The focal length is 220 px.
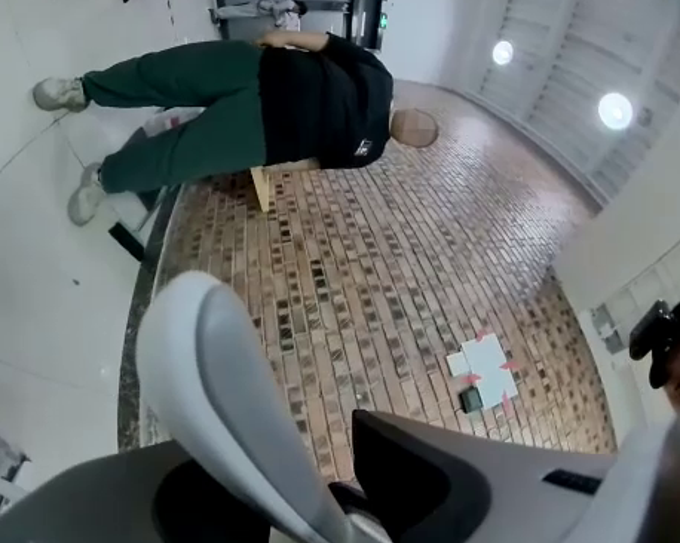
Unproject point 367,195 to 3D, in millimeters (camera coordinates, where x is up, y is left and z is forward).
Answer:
(472, -170, 1371)

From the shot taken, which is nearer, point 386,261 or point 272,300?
point 272,300

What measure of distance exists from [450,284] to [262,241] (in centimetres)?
93.7

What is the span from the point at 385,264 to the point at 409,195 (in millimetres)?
633

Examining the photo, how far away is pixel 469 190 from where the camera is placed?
1.578 metres

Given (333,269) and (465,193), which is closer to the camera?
(333,269)

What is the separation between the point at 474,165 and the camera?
6.181 ft

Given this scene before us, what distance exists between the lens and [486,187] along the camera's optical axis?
1.656 metres

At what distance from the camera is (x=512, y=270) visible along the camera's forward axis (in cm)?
114.1

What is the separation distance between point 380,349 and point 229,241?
0.879m

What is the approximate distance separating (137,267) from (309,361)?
0.977 metres

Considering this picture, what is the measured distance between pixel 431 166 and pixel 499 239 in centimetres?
80.6

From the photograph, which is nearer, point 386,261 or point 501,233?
point 386,261

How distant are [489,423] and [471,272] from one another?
722 mm

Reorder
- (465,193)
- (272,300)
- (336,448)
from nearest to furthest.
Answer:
(336,448) → (272,300) → (465,193)

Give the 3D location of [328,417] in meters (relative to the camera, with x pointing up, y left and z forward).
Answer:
(-0.486, 0.032, 0.647)

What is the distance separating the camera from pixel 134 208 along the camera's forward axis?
88.5 cm

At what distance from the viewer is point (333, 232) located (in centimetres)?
114.8

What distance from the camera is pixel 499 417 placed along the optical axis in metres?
0.674

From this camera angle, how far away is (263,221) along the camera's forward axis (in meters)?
1.154

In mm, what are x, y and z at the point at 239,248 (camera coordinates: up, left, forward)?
(121, 483, 1033)

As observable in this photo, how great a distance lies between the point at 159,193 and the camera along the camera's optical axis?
1143mm

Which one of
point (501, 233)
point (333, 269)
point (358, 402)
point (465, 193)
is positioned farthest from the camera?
point (465, 193)
